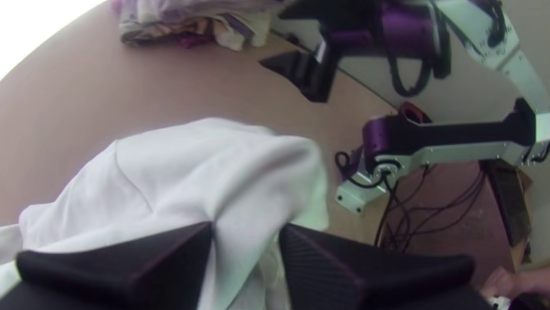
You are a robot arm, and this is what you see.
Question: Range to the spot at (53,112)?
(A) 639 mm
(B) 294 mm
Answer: B

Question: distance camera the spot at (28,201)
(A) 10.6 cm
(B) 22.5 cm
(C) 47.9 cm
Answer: B

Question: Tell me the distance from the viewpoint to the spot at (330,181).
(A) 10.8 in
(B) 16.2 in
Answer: B

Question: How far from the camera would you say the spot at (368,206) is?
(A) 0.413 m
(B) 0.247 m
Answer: A

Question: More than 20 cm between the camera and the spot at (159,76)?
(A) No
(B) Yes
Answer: B

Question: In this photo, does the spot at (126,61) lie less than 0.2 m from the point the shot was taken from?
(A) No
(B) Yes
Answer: A

